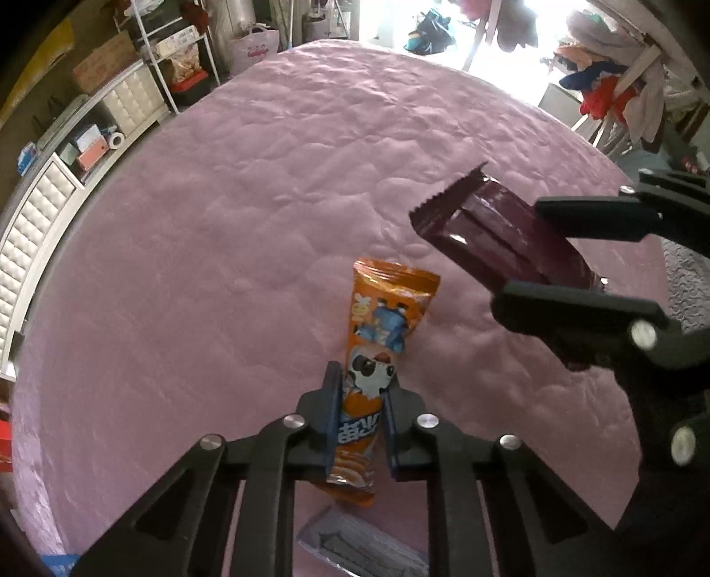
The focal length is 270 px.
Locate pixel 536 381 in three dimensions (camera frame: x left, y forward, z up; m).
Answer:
(-0.105, 0.130, -0.049)

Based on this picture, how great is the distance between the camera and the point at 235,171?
17.5 centimetres

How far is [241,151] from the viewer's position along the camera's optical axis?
0.600 ft

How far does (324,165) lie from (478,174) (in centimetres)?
10.9

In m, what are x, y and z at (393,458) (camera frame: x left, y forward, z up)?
(-0.010, 0.070, -0.047)

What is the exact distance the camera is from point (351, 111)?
19.9 cm

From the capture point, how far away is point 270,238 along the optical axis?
6.12 inches

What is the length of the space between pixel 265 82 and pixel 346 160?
183 mm

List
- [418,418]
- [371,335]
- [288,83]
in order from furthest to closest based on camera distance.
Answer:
[288,83] > [371,335] > [418,418]

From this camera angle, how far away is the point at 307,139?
18.6 cm

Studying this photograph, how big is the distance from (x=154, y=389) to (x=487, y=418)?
191 millimetres

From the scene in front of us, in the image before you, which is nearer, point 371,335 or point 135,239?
point 371,335

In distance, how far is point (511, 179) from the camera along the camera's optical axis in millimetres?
178

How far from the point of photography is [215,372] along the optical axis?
0.422 feet

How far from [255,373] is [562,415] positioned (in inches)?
7.16

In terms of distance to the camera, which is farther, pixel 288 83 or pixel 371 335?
pixel 288 83

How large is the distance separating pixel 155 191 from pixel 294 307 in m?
0.172

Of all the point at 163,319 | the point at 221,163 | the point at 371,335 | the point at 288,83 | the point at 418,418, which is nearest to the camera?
the point at 418,418

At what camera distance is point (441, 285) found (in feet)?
0.480

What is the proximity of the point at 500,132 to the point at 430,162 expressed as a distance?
0.105 metres

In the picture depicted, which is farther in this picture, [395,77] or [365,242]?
[395,77]

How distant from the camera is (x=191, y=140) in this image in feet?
0.635

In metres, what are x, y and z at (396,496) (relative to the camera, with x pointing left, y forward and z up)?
(-0.020, 0.110, -0.100)
